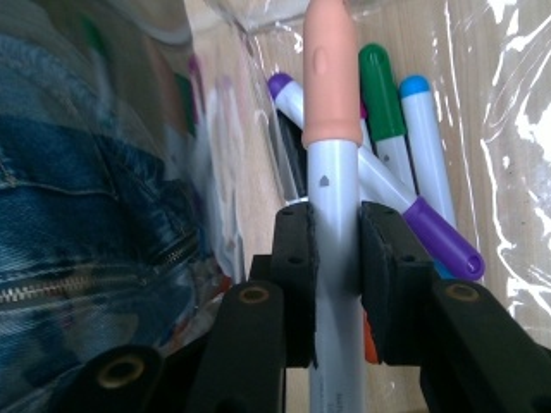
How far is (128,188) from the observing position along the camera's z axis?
0.247 meters

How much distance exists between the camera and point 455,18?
179 mm

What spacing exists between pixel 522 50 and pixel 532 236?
0.094 meters

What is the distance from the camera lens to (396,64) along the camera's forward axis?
0.187 meters

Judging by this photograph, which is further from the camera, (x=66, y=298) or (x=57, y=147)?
(x=57, y=147)

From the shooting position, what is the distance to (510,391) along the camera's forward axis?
0.047 m

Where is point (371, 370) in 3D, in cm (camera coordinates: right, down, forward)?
(5.6, 9.5, 21.3)

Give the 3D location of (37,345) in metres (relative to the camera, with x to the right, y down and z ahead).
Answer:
(-0.114, 0.067, 0.188)

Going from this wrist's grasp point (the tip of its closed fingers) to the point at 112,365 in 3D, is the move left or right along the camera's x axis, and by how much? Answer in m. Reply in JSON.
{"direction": "left", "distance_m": 0.043}

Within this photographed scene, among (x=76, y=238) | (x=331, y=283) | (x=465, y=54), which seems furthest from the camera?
(x=76, y=238)

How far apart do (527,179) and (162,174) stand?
220 millimetres

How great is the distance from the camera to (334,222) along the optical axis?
107mm

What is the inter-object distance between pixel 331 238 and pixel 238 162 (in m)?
0.116

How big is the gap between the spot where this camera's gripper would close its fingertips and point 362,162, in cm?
7.1

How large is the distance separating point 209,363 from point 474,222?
0.580 ft

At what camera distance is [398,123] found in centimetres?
17.8

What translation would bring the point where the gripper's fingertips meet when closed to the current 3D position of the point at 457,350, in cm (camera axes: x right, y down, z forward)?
(1.2, 1.7, -5.3)

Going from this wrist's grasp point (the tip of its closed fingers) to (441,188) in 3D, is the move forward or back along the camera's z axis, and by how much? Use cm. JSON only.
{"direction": "forward", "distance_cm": 6.8}

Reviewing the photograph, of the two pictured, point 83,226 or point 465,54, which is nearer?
point 465,54

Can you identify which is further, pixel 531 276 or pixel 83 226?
pixel 83 226

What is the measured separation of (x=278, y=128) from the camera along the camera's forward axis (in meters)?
0.197

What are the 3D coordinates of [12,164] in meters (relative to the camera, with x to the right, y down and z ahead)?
(-0.132, -0.021, 0.198)

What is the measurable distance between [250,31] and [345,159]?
0.122 metres

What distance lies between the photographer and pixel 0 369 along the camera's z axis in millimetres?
181

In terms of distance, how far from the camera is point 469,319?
0.203 ft

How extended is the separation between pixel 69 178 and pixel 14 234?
46mm

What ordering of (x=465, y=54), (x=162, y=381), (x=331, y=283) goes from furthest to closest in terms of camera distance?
(x=465, y=54), (x=331, y=283), (x=162, y=381)
